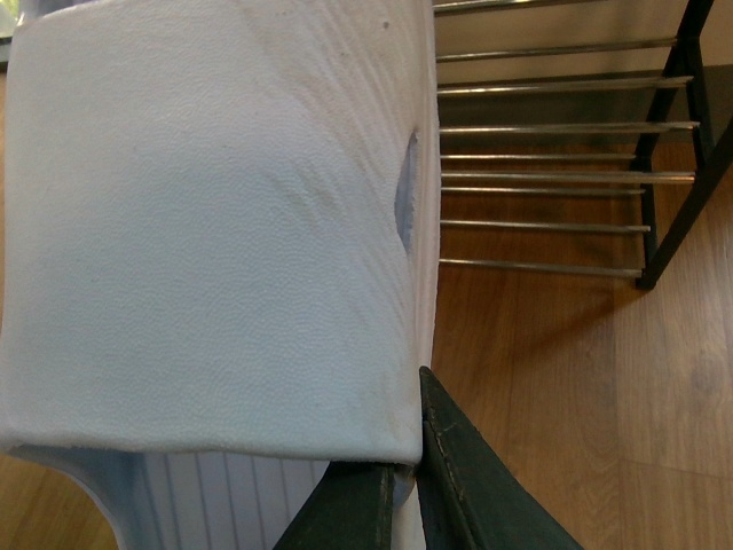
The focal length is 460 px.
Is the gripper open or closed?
Closed, with its tips together

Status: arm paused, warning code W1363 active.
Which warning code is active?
The active warning code is W1363.

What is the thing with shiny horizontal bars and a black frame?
It is a rack, such as a shoe rack.

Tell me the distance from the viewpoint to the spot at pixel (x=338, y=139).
70 mm

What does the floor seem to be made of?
Wood

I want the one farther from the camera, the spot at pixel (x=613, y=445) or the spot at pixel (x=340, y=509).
the spot at pixel (x=613, y=445)

